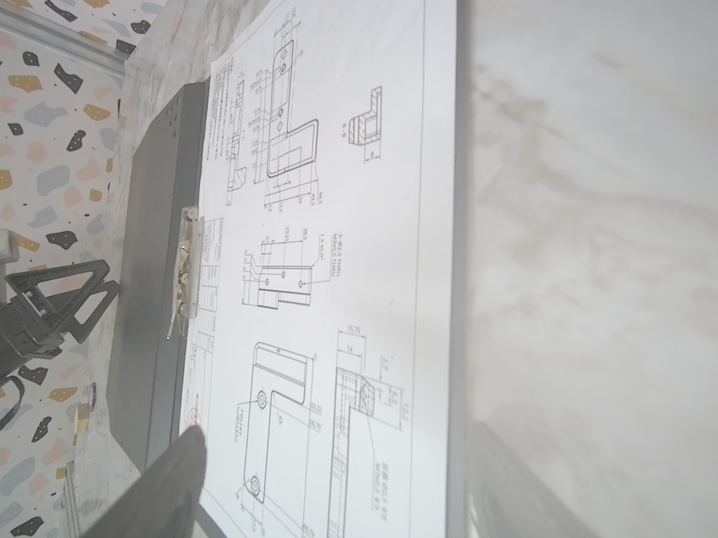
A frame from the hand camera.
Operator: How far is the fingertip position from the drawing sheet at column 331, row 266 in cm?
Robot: Approx. 6.6 centimetres
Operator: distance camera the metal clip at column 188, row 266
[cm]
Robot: Approx. 26.2 centimetres
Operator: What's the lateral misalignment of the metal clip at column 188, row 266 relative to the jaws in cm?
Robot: Left 11.4 centimetres
